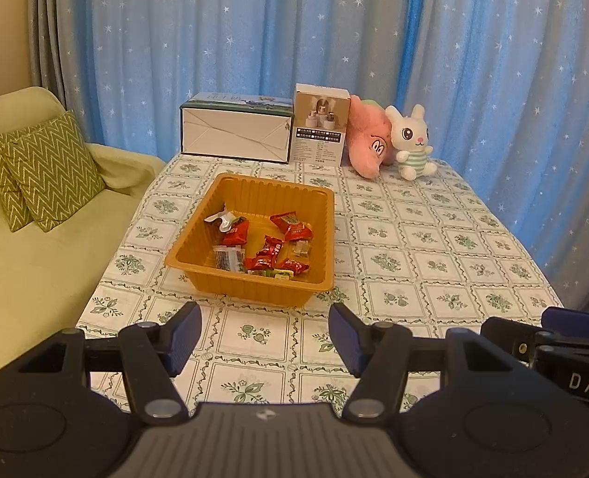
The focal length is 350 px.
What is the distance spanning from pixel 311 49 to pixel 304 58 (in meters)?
0.037

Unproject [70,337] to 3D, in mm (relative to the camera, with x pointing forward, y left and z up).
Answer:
(79, 61, -28)

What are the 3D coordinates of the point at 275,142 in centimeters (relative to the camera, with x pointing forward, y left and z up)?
(82.2, 4.5, 23.6)

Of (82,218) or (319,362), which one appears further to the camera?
(82,218)

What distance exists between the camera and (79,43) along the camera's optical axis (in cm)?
109.7

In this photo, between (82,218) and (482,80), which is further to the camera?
(82,218)

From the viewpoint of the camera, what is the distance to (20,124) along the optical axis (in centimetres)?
96.9

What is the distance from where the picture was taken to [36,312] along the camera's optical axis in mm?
752

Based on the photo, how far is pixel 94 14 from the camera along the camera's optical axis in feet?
3.325

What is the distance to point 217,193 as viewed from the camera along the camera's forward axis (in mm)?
592

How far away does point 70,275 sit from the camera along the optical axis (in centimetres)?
88.9

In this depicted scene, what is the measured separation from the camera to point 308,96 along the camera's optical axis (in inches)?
30.71

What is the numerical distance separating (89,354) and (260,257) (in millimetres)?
441

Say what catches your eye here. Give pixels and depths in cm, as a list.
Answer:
- orange tray (274, 189): 63.1 cm
- small upright box (321, 124): 81.7 cm
- pink plush (367, 140): 84.5 cm
- long white box (235, 133): 80.7 cm
- patterned tablecloth (414, 256): 60.3 cm
- white bunny plush (411, 142): 81.3 cm

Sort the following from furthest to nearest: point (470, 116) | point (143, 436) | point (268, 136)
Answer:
point (470, 116)
point (268, 136)
point (143, 436)

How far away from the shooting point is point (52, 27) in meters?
1.024

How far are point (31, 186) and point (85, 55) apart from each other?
2.094ft

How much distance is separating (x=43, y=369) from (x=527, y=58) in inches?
49.65
